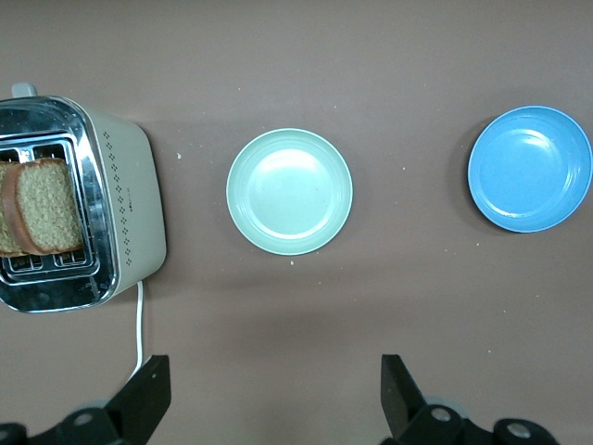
- Lateral alignment with the toaster: which direction should the gripper move?
- Left
- left or right: gripper position relative to the bread slice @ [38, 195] in the image?
- Right
